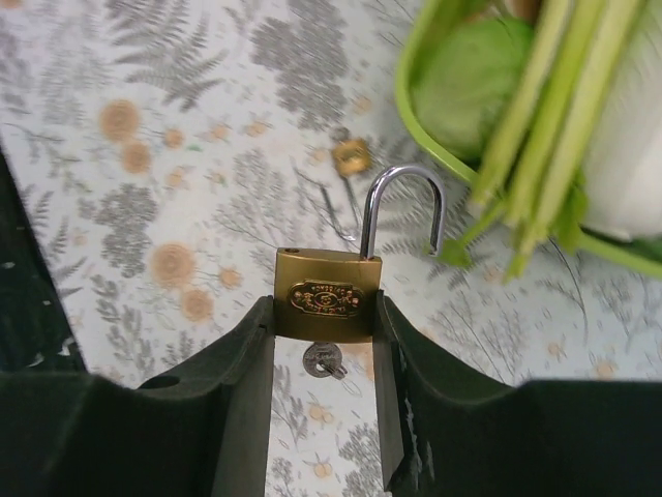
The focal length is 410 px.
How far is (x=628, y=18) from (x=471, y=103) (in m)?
0.09

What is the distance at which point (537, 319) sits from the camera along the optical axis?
0.33 m

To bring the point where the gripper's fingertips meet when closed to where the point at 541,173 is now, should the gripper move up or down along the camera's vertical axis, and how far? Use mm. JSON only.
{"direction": "up", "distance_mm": 66}

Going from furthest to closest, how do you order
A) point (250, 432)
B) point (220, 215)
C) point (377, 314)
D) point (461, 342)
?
point (220, 215), point (461, 342), point (377, 314), point (250, 432)

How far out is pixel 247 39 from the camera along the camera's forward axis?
0.37m

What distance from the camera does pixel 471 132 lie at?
10.63 inches

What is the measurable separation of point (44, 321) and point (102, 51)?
25.8 centimetres

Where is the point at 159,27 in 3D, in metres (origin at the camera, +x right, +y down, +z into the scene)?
(-0.161, -0.212, 0.378)

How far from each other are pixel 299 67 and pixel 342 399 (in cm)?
29.2

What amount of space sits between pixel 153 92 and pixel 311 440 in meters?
0.34

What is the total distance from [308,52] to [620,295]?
336mm

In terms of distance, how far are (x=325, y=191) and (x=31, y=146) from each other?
0.931 feet

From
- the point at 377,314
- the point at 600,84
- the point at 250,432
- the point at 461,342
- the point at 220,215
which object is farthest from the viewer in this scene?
the point at 220,215

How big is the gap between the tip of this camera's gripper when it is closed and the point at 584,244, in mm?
188

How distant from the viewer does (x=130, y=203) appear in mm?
368

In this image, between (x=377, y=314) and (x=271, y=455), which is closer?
(x=377, y=314)

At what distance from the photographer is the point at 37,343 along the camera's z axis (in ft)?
1.20

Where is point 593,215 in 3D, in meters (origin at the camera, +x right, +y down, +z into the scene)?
(0.149, -0.021, 0.229)

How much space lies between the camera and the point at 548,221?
237 millimetres

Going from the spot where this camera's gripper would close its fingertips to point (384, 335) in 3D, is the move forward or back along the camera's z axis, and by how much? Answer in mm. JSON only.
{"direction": "back", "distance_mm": 40}

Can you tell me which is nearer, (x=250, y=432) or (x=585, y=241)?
(x=250, y=432)

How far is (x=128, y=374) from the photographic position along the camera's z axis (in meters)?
0.36

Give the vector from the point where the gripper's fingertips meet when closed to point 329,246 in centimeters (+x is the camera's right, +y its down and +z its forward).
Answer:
(0.0, -2.4, 20.1)

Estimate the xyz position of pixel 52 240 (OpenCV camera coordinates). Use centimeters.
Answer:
(-25.8, -1.1, 37.2)

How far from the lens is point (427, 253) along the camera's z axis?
1.124 ft

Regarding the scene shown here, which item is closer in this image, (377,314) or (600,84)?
(377,314)

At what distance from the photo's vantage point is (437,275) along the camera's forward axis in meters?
0.34
